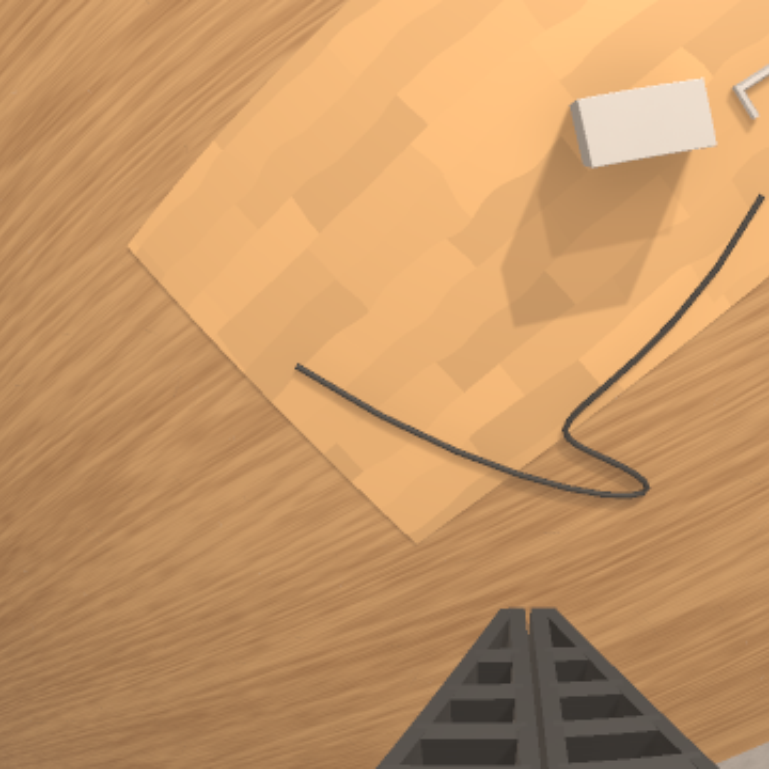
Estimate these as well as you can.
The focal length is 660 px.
How far do I need to slide sideways to line up with the hex key?
A: 15.8 cm right B: 15.8 cm left
A
gripper to the block @ (644, 122): go left or go right?
A: right B: left
A
Tell me which way, left or right, the TCP should go for the point at (695, 528).
A: right B: left
A
What side-to-side motion aligns the claw with the point at (541, 80)?
A: 3.0 cm right B: 3.0 cm left
A
fingertips to the point at (481, 626) under 90 cm?
A: Yes B: No
A
